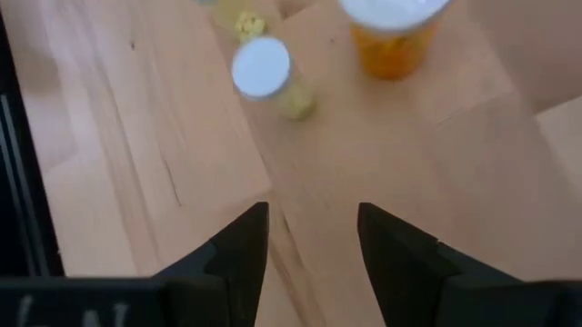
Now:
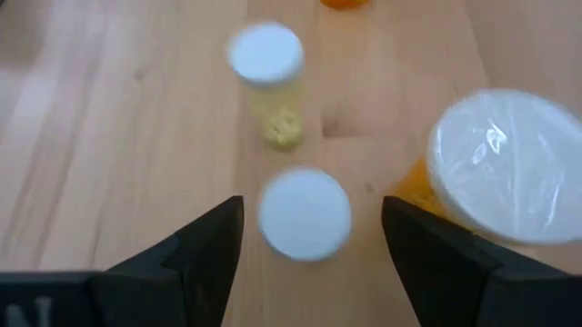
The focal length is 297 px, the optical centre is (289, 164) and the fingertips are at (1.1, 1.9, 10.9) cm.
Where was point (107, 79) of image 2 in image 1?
[114, 61]
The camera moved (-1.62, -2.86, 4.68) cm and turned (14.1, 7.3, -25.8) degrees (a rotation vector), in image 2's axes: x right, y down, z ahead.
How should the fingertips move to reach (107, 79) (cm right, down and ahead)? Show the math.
In image 1: (114, 61)
Lens distortion: small, but there's too little parallax to triangulate reliably
Depth ≈ 17.6 cm
Right of the camera = (x - centre x) * depth / focal length = (107 - 289) * 17.6 / 297 = -10.8 cm
Down from the camera = (y - centre y) * depth / focal length = (79 - 164) * 17.6 / 297 = -5.0 cm
Offset = (right, down, depth) - fingertips = (-10.8, -5.0, 17.6) - (1.1, 1.9, 10.9) = (-11.9, -6.9, 6.7) cm
Between the fingers? no
